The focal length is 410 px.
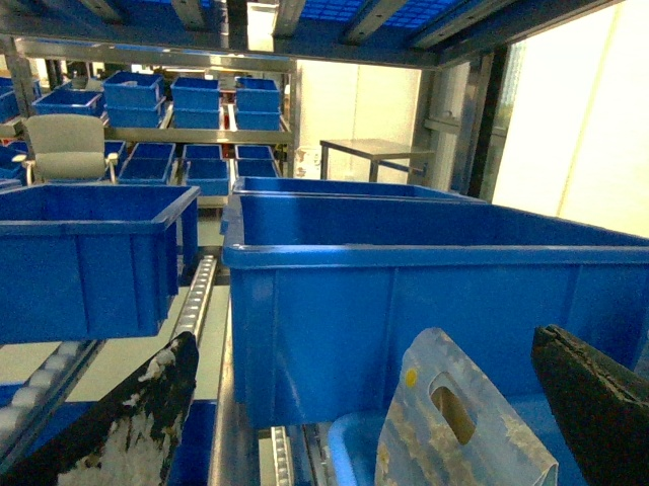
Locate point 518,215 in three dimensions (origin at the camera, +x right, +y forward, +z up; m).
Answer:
(0.313, 0.683, 0.060)

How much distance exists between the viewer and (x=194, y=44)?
2.636 ft

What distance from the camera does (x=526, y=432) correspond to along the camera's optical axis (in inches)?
6.89

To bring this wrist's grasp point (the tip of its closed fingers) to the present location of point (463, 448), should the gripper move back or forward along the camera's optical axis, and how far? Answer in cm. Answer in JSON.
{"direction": "forward", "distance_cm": 9.9}

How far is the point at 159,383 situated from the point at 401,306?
0.296 metres

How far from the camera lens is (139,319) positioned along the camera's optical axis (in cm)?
56.9

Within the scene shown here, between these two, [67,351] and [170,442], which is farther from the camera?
[67,351]

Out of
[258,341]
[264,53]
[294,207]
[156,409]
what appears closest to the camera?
[156,409]

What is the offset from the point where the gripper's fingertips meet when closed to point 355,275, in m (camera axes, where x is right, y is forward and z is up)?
(0.010, 0.239, 0.001)

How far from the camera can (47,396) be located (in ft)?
1.510

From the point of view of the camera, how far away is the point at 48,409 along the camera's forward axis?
0.461 metres

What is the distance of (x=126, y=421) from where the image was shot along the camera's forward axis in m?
0.070

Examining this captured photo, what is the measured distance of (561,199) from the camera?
1600 millimetres

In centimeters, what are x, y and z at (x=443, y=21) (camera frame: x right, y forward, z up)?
(20.5, 74.9, 42.5)

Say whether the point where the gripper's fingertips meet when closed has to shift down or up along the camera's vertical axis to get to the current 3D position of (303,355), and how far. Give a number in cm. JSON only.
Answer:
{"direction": "down", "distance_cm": 6.9}

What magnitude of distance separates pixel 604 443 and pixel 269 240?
60.0 centimetres

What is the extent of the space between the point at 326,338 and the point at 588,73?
5.255 feet

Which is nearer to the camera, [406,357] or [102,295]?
[406,357]

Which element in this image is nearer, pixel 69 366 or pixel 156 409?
pixel 156 409

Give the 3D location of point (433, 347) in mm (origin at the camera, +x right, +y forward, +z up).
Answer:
(63, 254, -61)

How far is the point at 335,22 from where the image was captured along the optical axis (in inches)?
32.73

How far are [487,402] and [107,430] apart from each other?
0.181 m

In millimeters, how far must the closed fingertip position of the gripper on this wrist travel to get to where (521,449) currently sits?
117

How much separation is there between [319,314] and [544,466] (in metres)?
0.210

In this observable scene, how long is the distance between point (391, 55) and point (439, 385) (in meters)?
0.836

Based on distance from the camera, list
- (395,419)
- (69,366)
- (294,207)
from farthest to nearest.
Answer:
1. (294,207)
2. (69,366)
3. (395,419)

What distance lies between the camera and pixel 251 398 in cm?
35.5
